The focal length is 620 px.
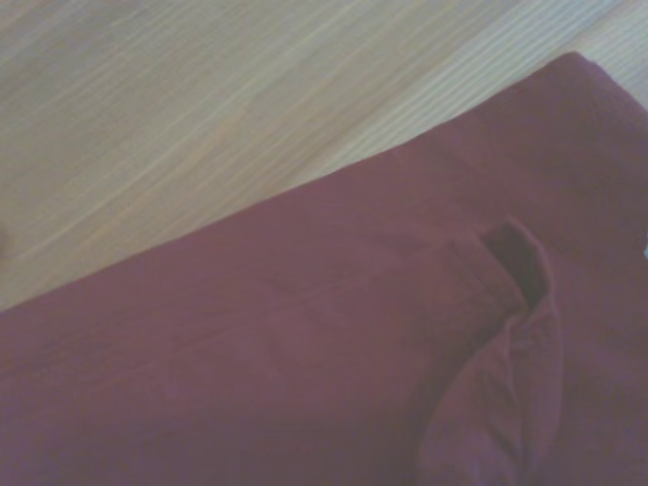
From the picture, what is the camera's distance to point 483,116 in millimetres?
191

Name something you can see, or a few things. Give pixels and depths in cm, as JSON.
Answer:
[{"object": "shorts", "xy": [304, 366], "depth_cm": 17.7}]

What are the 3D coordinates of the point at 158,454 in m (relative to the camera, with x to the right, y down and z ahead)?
(-0.046, 0.059, 0.177)

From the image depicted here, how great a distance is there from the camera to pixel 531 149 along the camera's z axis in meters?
0.187

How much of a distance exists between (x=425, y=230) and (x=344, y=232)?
2.4cm

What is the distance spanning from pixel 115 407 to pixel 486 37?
15.8cm

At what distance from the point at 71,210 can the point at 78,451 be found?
76 millimetres

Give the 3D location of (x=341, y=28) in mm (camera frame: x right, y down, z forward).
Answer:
(6, -71, 205)

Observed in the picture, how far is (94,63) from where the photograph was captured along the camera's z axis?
8.63 inches

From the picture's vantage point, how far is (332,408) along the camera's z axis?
172 millimetres

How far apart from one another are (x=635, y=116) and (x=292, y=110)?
0.102 meters

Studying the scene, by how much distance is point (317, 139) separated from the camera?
0.644ft

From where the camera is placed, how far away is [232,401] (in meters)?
0.176

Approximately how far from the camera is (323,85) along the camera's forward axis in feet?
0.658

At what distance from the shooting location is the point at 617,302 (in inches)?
6.81
